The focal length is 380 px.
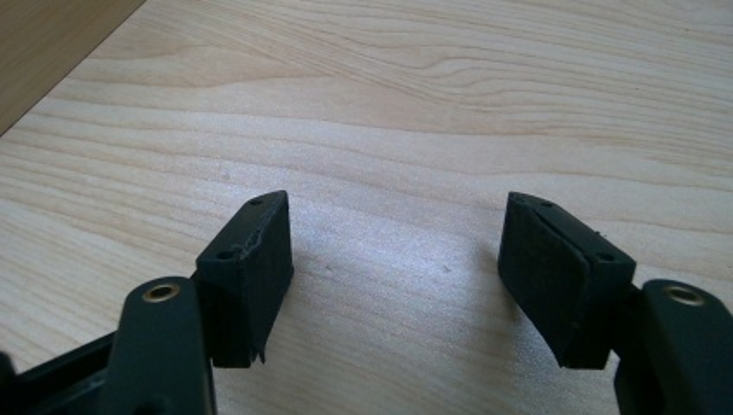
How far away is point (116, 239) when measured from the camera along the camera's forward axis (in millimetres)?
111

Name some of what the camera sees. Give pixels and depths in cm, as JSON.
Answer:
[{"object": "box", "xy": [42, 42], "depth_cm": 13.3}]

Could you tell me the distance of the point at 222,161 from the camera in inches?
4.89

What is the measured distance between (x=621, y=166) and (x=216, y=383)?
5.43 inches

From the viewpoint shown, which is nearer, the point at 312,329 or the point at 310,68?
the point at 312,329

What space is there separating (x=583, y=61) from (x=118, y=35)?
19.0 centimetres

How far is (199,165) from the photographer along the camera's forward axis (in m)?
0.124

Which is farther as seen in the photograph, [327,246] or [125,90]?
[125,90]

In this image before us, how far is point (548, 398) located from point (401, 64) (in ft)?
0.396

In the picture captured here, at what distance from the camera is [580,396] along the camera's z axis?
0.299 ft

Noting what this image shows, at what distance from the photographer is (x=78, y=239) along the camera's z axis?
110 mm

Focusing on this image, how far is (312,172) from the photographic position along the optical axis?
4.82 inches

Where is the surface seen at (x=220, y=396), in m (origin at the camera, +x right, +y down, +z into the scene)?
(-0.035, 0.046, 0.090)

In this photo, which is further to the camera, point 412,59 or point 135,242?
point 412,59

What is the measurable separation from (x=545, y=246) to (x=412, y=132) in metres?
0.068

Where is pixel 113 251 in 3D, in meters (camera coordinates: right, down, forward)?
(-0.073, 0.013, 0.109)

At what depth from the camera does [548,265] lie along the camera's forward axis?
0.075m

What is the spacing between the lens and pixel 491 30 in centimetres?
15.8
